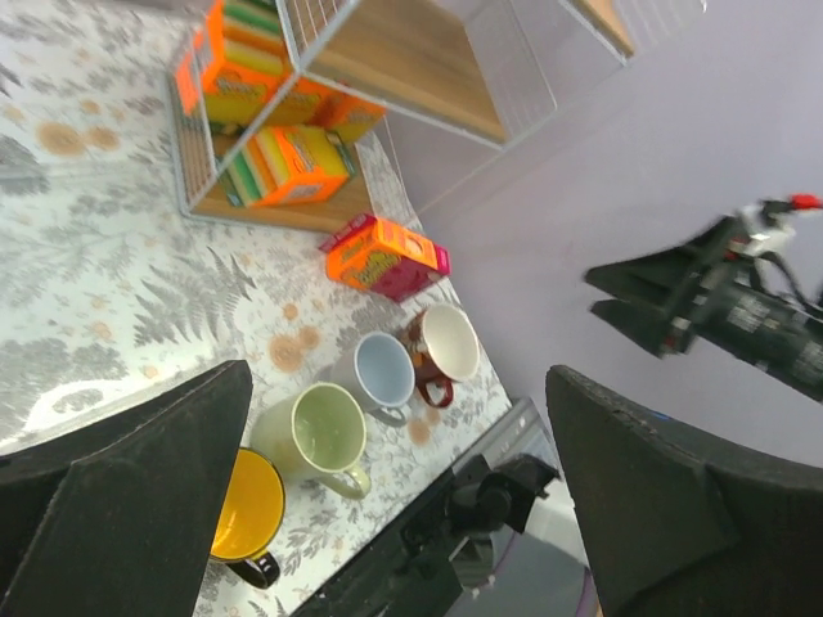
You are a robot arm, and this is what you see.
Prompt: If the camera pans right, will the handle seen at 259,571 drift toward the middle of the frame?
Response: no

Prompt: Suppose the handle gets flicked horizontally so it leaves the picture as soon as possible. Does it go left or right?
Response: left

Prompt: If you could just squeeze the handle through an opening, would the orange box seen at 376,256 make it through that same opening?
Response: no

Prompt: Would the handle need a longer hook than the red mug to pull it in to the camera?
Response: no

